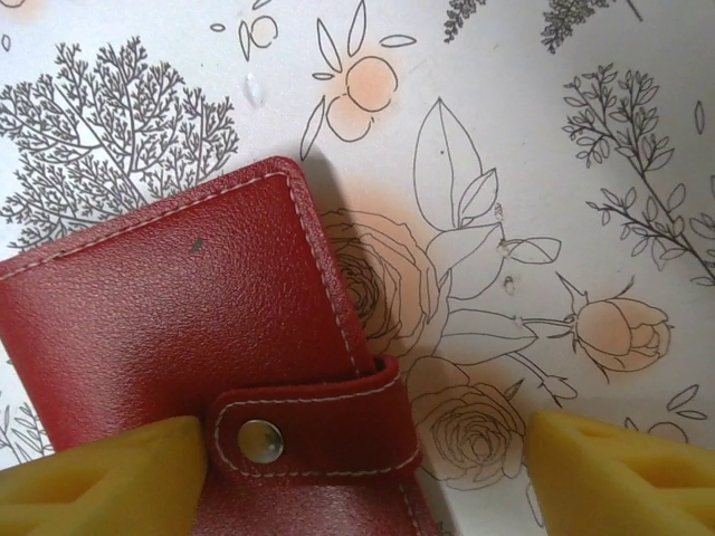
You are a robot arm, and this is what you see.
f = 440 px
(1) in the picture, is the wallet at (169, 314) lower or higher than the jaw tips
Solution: In the picture, the wallet at (169, 314) appears higher than the jaw tips.
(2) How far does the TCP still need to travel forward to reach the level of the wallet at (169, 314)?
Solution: About 0.7cm.
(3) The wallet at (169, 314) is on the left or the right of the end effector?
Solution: Left, I think.
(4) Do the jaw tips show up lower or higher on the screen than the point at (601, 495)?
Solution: The jaw tips are higher in the picture.
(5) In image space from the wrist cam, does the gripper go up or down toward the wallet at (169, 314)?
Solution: Up from the camera's view.
